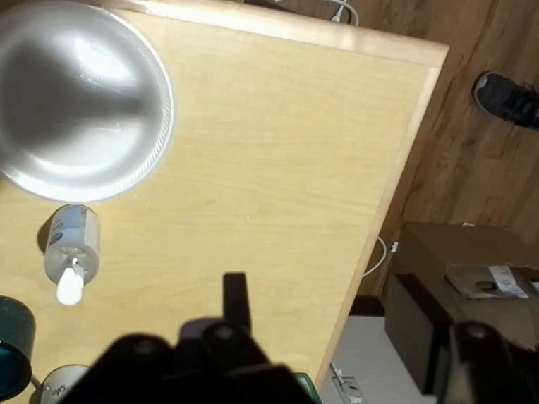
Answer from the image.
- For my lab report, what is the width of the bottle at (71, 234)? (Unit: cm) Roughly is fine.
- 6cm
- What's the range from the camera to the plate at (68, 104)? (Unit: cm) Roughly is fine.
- 56cm
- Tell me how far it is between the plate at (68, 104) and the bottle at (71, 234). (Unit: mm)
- 142mm
